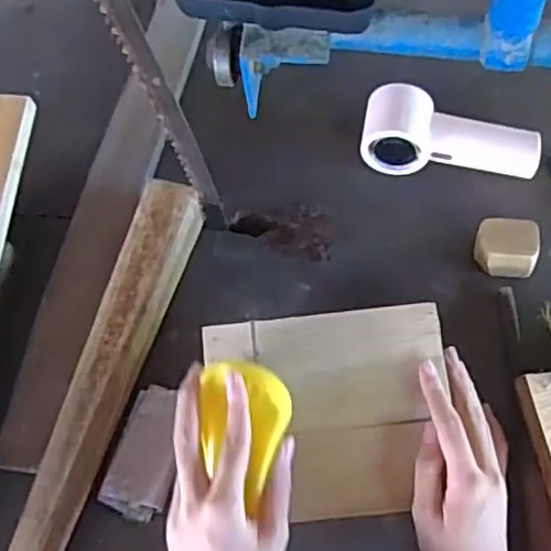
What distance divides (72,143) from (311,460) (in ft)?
1.34

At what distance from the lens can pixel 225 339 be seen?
510 millimetres

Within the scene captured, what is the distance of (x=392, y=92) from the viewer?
625mm

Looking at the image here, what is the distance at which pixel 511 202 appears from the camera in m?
0.62

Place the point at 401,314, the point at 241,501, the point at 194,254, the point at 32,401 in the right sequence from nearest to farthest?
the point at 241,501
the point at 401,314
the point at 32,401
the point at 194,254

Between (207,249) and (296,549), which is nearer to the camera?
(296,549)

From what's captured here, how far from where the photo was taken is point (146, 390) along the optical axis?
0.56 meters

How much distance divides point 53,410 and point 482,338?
34.1cm

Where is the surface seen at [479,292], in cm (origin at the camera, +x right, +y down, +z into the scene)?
(17.8, 1.5, 59.0)

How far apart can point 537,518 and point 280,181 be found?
358mm

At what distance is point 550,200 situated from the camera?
62.6 cm

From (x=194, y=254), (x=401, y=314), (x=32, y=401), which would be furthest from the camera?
(x=194, y=254)

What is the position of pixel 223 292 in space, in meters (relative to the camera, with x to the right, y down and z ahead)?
(-0.043, 0.015, 0.603)

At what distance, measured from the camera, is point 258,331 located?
1.675 ft

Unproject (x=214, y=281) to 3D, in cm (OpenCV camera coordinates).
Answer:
(-5.1, 0.6, 60.8)

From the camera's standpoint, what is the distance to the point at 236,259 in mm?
618

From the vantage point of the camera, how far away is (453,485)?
0.45 meters

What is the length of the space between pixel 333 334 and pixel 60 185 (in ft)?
1.09

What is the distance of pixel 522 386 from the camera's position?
513mm

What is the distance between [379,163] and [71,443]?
350 mm

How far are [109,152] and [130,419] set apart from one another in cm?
25.1

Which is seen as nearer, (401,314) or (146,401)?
(401,314)

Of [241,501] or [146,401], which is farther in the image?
[146,401]
